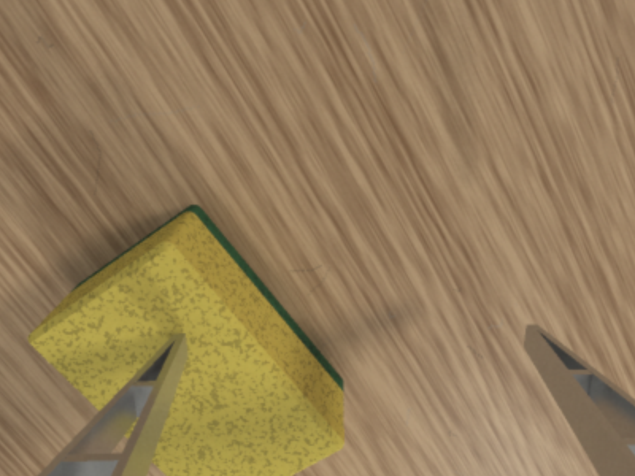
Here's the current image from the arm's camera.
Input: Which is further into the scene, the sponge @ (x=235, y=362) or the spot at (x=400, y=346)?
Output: That would be the spot at (x=400, y=346).
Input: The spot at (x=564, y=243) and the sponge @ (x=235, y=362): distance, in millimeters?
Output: It comes to 112mm.
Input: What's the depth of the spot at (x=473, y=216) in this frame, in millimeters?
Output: Estimated at 178mm.
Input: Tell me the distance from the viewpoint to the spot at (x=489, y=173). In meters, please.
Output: Estimated at 0.172m.
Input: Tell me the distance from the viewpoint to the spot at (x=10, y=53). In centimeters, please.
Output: Close to 16.5cm.
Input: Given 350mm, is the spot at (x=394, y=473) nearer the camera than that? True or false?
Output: True
